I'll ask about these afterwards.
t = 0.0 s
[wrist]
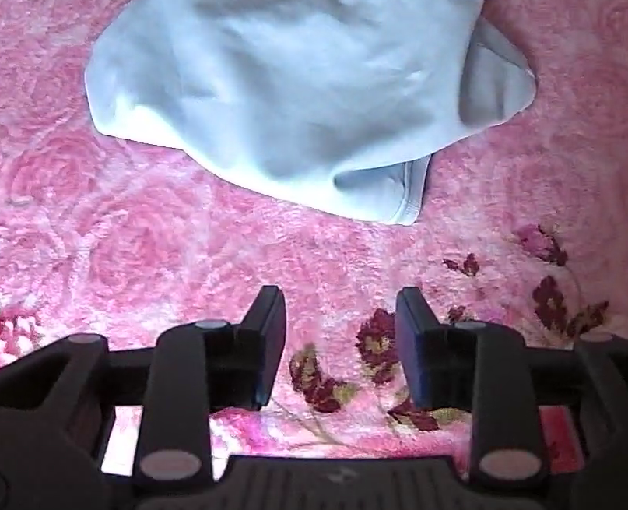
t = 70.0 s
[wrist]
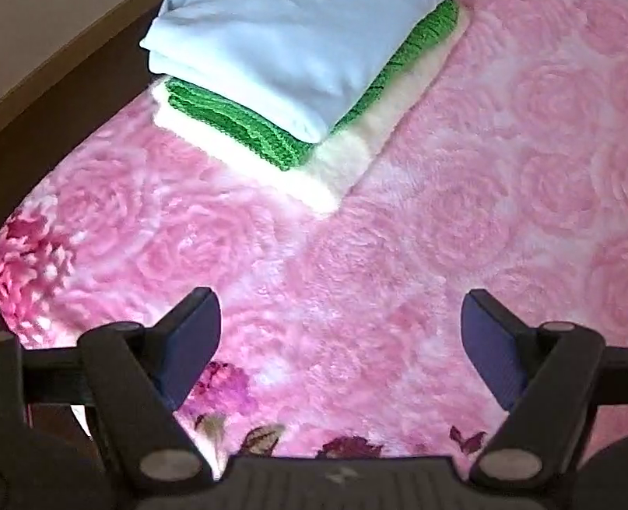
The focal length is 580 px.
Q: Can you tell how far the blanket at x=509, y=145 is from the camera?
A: about 578 mm
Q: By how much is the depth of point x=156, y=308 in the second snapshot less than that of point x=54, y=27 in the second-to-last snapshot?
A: 142 mm
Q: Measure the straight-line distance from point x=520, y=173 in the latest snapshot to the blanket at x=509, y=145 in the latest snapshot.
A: about 36 mm
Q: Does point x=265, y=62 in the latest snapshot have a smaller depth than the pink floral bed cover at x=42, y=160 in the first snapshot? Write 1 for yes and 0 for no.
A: 1
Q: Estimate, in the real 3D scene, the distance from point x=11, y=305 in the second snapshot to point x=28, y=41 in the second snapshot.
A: about 1088 mm
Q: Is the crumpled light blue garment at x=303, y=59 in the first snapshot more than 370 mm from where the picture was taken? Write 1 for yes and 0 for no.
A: 1
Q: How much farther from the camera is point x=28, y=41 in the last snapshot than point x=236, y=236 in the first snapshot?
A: 814 mm
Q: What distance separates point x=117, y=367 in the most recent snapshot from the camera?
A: about 86 mm
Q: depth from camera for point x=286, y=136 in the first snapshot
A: about 488 mm
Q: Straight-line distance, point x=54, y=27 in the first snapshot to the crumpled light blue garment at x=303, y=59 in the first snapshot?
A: about 377 mm
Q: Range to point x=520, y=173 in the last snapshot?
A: about 563 mm
